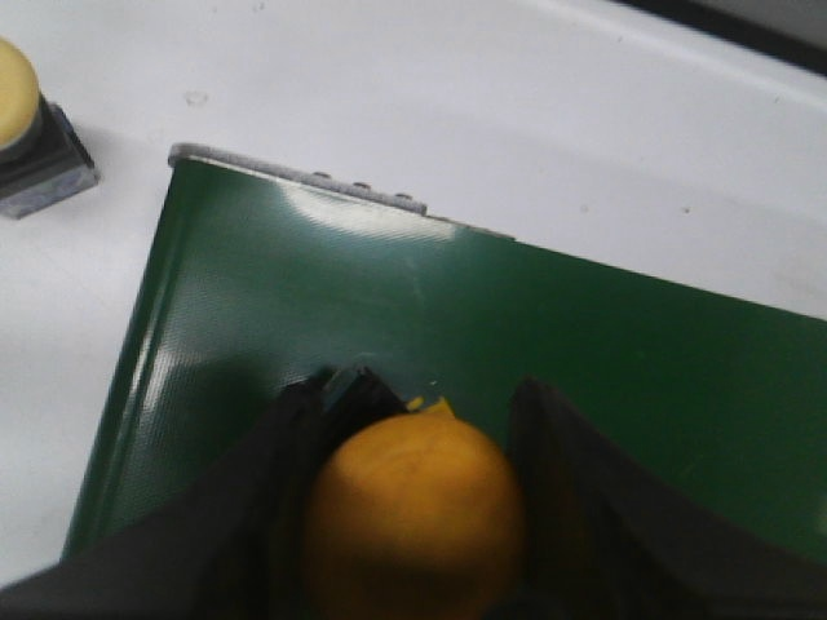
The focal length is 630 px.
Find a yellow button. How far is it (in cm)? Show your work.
Pixel: (18, 78)
Opposite edges: (19, 51), (19, 138)
Apparent size = 138 - 51 = 87 px
Physical size ≈ 2.5 cm
Distance = focal length · physical size / apparent size = 630 · 2.5 / 87 = 18.1 cm
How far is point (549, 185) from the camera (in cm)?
30.0
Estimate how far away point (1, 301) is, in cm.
23.4
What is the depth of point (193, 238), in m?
0.187
